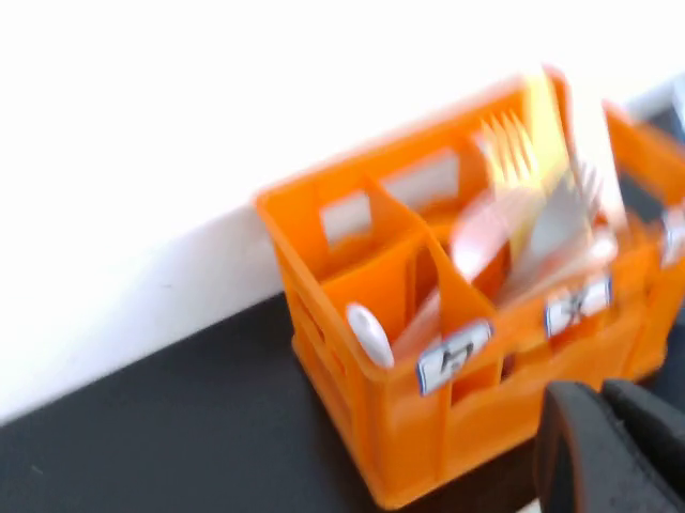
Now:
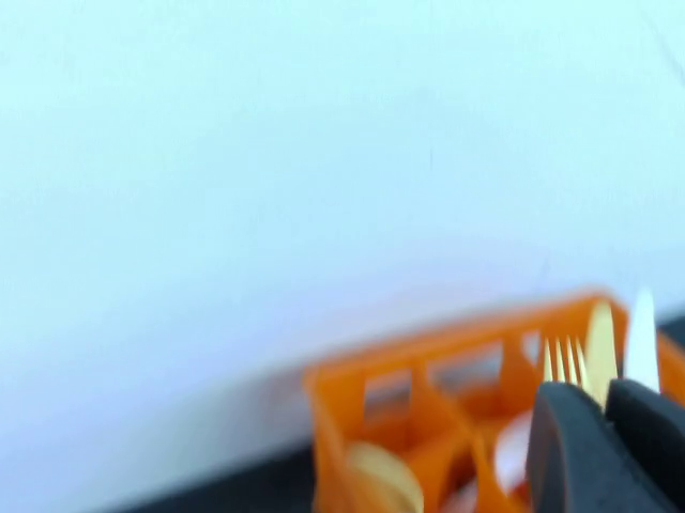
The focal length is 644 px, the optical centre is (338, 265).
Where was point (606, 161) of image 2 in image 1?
out of view
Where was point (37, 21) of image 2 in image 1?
out of view
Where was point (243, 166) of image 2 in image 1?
out of view
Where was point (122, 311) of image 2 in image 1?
[68, 155]
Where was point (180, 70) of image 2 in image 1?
out of view
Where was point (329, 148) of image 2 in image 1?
out of view
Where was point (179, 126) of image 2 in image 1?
out of view
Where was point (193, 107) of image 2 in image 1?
out of view
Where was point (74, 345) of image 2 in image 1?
[27, 197]
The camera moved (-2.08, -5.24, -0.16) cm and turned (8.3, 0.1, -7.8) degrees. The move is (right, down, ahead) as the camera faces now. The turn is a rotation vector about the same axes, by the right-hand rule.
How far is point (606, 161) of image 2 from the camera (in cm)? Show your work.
In image 1: out of view, so can't triangulate
Estimated depth ≈ 44.9 cm
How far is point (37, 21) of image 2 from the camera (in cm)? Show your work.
In image 1: out of view, so can't triangulate
Estimated depth ≈ 26.9 cm
